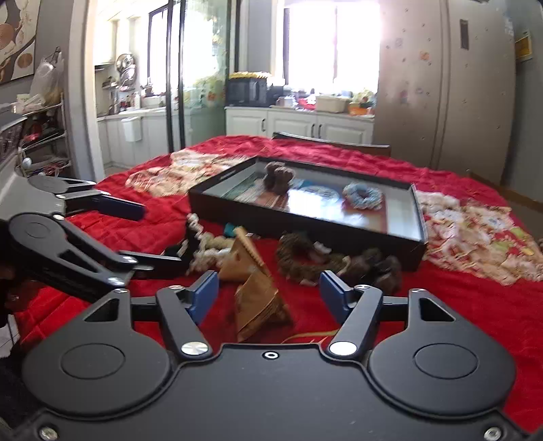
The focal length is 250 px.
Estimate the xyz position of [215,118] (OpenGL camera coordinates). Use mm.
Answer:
(-536, 933, -2308)

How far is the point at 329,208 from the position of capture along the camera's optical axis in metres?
0.384

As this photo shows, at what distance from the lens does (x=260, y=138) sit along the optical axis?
80.8 cm

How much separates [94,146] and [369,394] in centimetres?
170.2

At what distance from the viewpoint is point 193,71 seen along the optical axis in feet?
6.403

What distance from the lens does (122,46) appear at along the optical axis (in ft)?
9.350

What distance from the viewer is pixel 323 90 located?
6.915 ft

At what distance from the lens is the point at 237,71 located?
233.9 cm

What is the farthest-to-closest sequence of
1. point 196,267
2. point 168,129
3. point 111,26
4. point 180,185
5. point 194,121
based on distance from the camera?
point 111,26 → point 194,121 → point 168,129 → point 180,185 → point 196,267

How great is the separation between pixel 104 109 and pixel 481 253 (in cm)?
460.8

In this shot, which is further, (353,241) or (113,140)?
(113,140)

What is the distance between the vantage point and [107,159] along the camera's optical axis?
3.236m

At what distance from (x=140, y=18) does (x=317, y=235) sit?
14.952 feet

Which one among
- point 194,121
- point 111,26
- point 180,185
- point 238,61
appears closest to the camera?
point 180,185

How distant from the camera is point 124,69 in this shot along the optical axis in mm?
2985

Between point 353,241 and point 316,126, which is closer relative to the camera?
point 353,241

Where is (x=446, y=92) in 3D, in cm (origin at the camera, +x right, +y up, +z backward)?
(101.4, 69.9, -106.9)

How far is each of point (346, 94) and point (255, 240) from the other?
2.069 meters

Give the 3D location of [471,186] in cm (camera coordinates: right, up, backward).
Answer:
(54.8, 7.5, -52.3)

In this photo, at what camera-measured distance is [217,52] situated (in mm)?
2103

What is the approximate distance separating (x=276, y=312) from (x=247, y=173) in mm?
349

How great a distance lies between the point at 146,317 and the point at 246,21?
289.4 cm

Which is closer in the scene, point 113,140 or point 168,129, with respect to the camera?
point 168,129
